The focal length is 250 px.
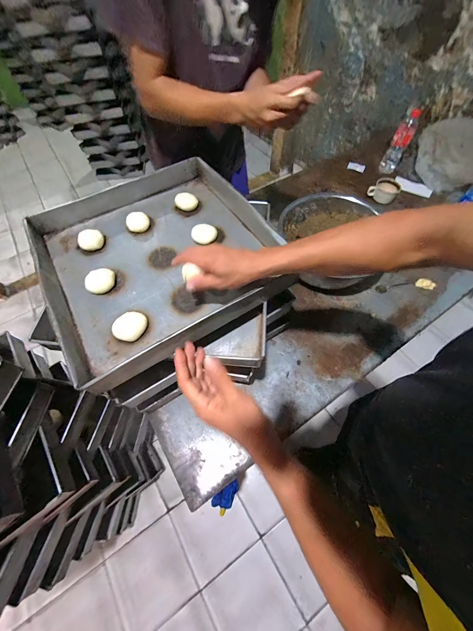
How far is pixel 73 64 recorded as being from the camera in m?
1.831

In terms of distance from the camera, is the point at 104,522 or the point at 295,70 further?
the point at 295,70

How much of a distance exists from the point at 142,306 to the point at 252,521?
44.77 inches

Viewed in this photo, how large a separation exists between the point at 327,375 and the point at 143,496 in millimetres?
1031

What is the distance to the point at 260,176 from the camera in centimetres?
257.1

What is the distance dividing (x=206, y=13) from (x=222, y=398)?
82.8cm

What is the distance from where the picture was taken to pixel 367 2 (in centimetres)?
136.2

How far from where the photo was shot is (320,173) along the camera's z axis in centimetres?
106.1

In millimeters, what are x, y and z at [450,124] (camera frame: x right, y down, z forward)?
(914, -815, 1055)

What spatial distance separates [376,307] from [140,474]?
101.2cm

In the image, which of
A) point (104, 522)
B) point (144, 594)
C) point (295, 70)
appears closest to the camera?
point (104, 522)

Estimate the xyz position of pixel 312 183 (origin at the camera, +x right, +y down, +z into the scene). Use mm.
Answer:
(330, -569, 1068)

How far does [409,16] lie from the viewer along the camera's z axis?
1277 millimetres

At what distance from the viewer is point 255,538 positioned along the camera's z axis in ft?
3.516

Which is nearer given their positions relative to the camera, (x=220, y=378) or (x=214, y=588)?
(x=220, y=378)

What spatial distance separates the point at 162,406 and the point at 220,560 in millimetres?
904

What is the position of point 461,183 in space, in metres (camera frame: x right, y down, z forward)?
(0.895, -0.526, 0.982)

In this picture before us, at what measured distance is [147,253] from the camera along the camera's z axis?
587mm

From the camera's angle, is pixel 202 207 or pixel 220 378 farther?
pixel 202 207

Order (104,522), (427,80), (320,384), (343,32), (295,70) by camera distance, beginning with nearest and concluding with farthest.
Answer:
(320,384) < (104,522) < (427,80) < (343,32) < (295,70)

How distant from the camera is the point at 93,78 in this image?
1899mm

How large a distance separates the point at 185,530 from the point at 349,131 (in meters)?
2.624

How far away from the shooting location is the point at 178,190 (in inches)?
26.51
